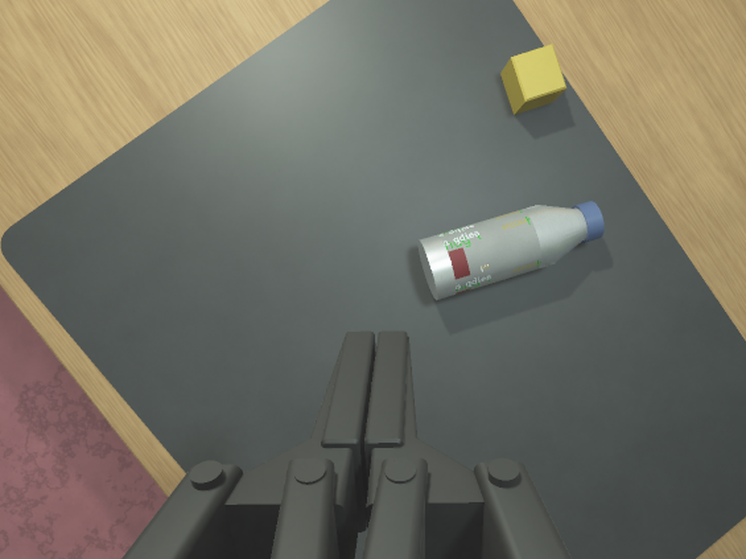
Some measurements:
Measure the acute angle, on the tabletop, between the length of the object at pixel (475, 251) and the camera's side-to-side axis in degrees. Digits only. 17
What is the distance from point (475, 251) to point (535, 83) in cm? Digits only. 13.6
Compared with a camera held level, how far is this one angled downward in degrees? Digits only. 88
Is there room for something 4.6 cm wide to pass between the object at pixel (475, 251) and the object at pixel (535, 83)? Yes
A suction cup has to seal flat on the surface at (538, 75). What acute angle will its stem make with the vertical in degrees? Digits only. 0
